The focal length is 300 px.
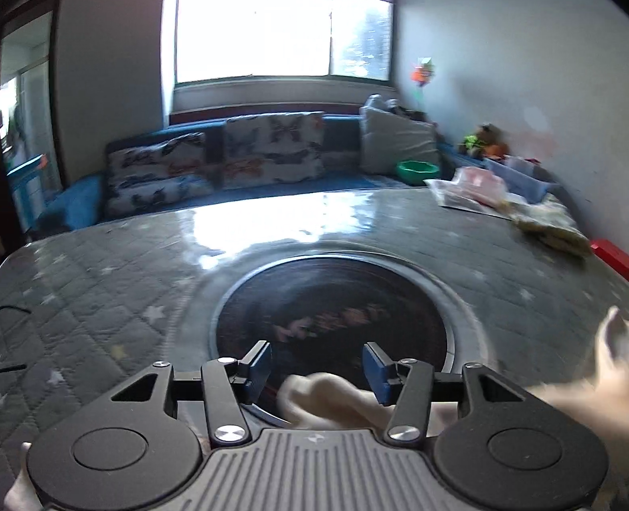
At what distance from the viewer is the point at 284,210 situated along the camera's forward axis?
49.2 centimetres

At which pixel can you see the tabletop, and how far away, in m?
(115, 275), 0.322 m

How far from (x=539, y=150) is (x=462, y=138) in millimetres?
689

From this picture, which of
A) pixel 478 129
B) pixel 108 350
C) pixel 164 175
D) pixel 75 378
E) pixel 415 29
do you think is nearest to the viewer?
pixel 75 378

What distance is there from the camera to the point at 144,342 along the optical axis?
9.24 inches

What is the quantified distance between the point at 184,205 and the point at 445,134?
6.493ft

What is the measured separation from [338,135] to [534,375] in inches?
73.11

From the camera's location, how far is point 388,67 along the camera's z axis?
8.264 ft

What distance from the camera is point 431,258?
0.37 metres

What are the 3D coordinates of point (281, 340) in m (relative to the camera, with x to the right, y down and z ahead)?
(-0.029, 0.074, 0.254)

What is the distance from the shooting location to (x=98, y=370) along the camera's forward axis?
7.82 inches

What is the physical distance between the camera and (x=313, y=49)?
225.2cm

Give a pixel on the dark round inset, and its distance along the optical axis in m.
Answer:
(332, 314), 0.284 m

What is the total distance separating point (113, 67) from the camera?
4.055 feet

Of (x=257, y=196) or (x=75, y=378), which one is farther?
(x=257, y=196)

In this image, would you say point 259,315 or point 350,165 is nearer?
point 259,315

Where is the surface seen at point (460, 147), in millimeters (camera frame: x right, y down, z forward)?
(1010, -771, 1818)

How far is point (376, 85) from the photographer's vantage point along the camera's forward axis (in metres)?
2.49

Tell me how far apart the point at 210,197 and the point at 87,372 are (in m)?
1.40
